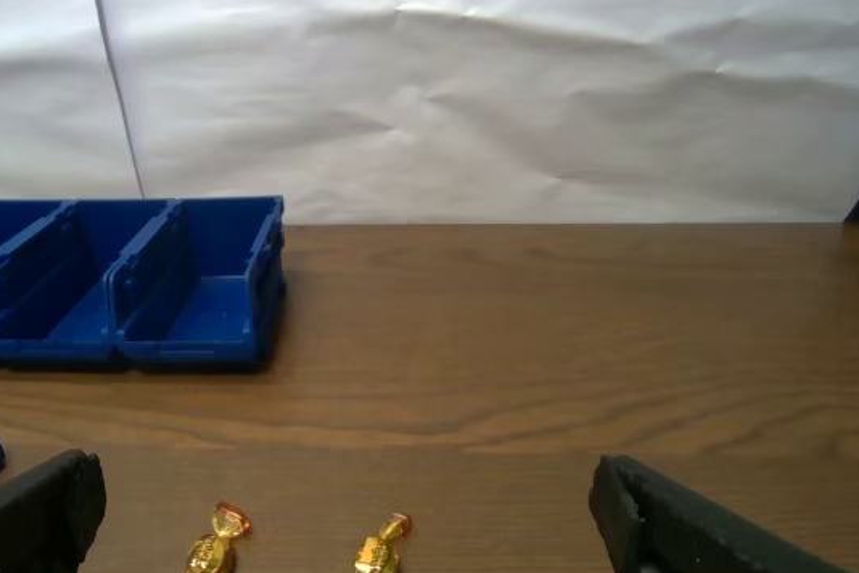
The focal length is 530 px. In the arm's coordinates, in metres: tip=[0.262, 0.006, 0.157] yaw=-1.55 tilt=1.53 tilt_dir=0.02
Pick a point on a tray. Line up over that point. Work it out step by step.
Tray: pixel (66, 282)
Spot straight below the gripper: below the image
Error right in the image ~ -0.263 m
Error up in the image ~ 0.328 m
Image right, in the arm's axes = (cos(yaw), sin(yaw)) = (cos(-1.55), sin(-1.55)) = (0.021, -1.000)
Image up, in the arm's axes = (-sin(yaw), cos(yaw)) = (1.000, 0.021)
Move = error right * image right + error up * image up = -0.263 * (0.021, -1.000) + 0.328 * (1.000, 0.021) = (0.322, 0.270) m
Goal = tip + move = (0.262, 0.006) + (0.322, 0.270) = (0.584, 0.276) m
Distance to move = sqrt(0.322**2 + 0.270**2) = 0.420 m
Lined up to begin with (within 0.02 m)? 0.420 >= 0.02, so no
